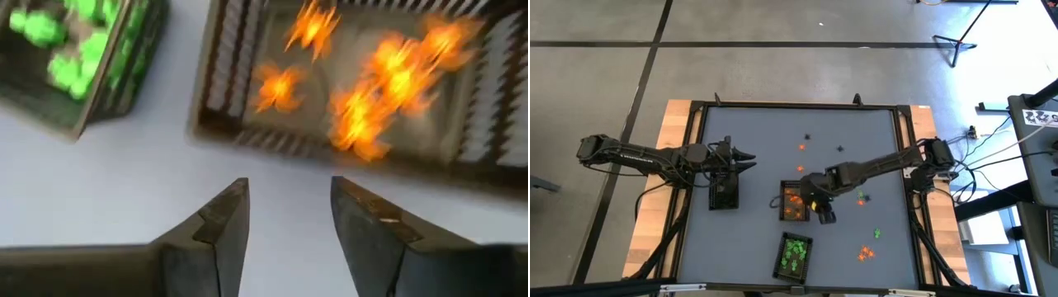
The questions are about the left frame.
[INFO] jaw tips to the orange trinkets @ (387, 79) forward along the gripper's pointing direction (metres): 0.066
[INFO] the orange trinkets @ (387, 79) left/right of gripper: right
